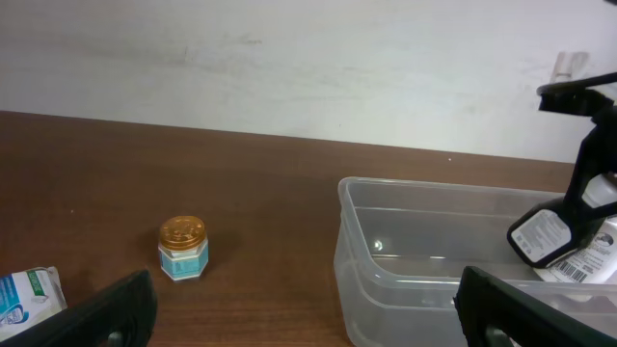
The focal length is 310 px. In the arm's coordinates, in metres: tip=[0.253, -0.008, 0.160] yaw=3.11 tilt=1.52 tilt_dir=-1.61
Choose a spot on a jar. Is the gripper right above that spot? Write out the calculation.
Jar: pixel (183, 240)
Going straight down, the gripper lands: below the image
Error right in the image ≈ -0.095 m
Error up in the image ≈ 0.144 m
Image right, in the arm's axes = (cos(yaw), sin(yaw)) = (cos(3.11), sin(3.11)) = (-1.000, 0.032)
Image up, in the arm's axes = (-sin(yaw), cos(yaw)) = (-0.032, -1.000)
Move = error right · image right + error up · image up = -0.095 · (-1.000, 0.032) + 0.144 · (-0.032, -1.000) = (0.090, -0.147) m
Goal = tip + move = (0.253, -0.008) + (0.090, -0.147) = (0.343, -0.155) m
Distance to move = √(0.090² + (-0.147)²) = 0.172 m
Lined up (within 0.02 m)? 0.172 ≥ 0.02, so no
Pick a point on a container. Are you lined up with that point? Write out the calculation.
Container: pixel (422, 229)
Going straight down, the gripper lands: below the image
Error right in the image ≈ 0.146 m
Error up in the image ≈ 0.210 m
Image right, in the arm's axes = (cos(yaw), sin(yaw)) = (cos(3.11), sin(3.11)) = (-1.000, 0.032)
Image up, in the arm's axes = (-sin(yaw), cos(yaw)) = (-0.032, -1.000)
Move = error right · image right + error up · image up = 0.146 · (-1.000, 0.032) + 0.210 · (-0.032, -1.000) = (-0.153, -0.205) m
Goal = tip + move = (0.253, -0.008) + (-0.153, -0.205) = (0.100, -0.213) m
Distance to move = √((-0.153)² + (-0.205)²) = 0.256 m
Lined up (within 0.02 m)? 0.256 ≥ 0.02, so no
